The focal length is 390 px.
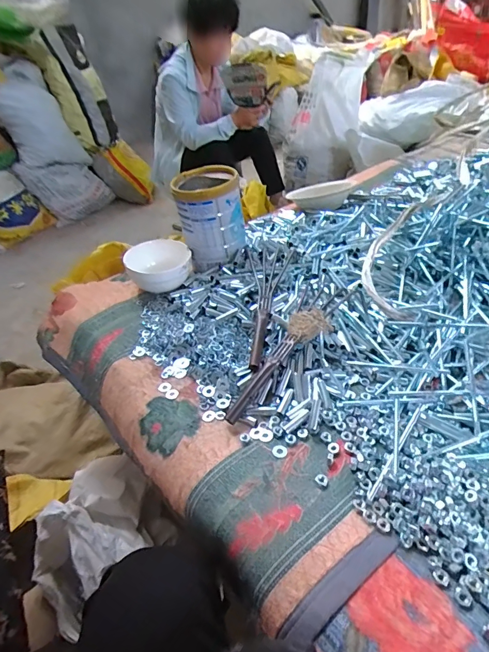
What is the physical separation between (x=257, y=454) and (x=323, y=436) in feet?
0.292

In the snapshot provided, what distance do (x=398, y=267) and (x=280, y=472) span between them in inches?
17.89

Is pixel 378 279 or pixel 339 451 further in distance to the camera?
pixel 378 279

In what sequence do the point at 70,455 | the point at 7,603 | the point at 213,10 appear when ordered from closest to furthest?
the point at 7,603, the point at 70,455, the point at 213,10

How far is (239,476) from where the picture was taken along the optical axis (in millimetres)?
464

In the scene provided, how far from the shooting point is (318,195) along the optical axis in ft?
3.275

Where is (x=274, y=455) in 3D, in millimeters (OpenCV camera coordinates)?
(37, 161, 487)

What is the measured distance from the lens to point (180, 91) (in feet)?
5.332

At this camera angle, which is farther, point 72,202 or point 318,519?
point 72,202

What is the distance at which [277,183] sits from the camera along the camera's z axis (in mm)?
1983

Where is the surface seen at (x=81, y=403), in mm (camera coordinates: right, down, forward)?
(-459, 217, 1101)

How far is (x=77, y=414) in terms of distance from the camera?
1.082 metres

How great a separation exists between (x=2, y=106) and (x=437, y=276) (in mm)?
2589

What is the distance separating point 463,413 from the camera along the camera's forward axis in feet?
1.642

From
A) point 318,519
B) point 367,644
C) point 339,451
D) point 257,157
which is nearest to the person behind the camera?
point 367,644

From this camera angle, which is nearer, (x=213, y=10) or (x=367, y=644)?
(x=367, y=644)

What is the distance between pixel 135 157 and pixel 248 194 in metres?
1.296

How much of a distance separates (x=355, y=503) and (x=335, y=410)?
0.123 m

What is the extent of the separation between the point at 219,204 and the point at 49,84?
2.176 m

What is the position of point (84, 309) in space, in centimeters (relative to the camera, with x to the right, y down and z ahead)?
(-30.1, -3.2, 73.6)

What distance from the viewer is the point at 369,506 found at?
1.413 ft

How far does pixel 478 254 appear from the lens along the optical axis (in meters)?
0.653

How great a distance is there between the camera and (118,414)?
59.7cm
